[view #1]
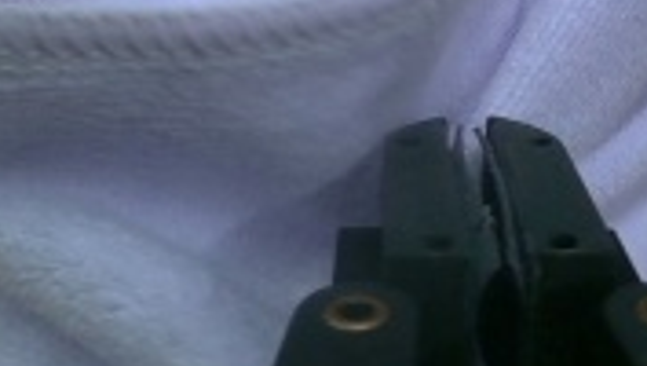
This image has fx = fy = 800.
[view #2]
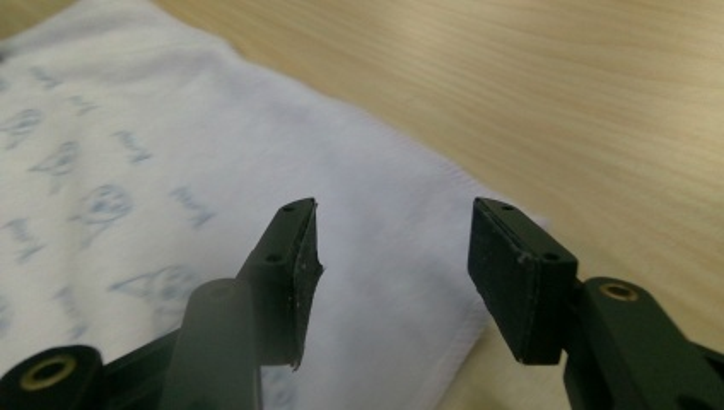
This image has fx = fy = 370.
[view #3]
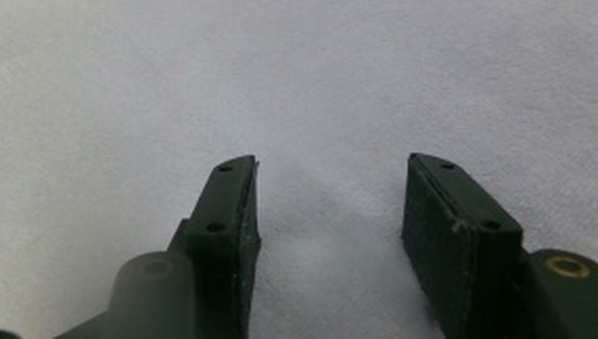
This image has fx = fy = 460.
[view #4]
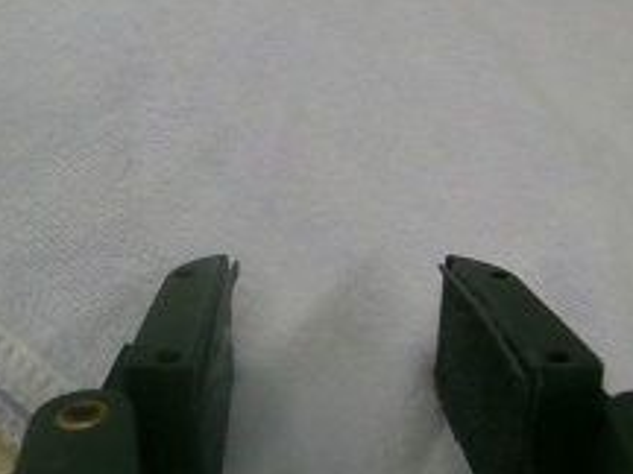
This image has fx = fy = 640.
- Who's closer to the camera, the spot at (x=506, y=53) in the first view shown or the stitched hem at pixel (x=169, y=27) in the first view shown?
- the stitched hem at pixel (x=169, y=27) in the first view shown
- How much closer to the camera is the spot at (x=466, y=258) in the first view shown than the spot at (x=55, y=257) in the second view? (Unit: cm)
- 8.3 cm
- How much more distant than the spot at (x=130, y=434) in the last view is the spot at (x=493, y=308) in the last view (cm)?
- 2.4 cm
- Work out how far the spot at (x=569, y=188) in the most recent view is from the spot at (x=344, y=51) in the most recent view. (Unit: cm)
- 7.1 cm
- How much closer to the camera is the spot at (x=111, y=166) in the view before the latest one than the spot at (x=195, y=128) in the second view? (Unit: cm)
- 3.5 cm
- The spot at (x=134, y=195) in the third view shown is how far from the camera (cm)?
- 14.5 cm
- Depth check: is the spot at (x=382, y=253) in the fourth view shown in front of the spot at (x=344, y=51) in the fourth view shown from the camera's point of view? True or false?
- true
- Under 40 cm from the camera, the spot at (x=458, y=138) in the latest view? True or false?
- true
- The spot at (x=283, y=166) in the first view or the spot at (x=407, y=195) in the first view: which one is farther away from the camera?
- the spot at (x=283, y=166) in the first view
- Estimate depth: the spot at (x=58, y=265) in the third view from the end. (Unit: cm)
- 15.9 cm
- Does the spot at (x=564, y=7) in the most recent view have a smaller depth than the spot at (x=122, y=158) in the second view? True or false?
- false
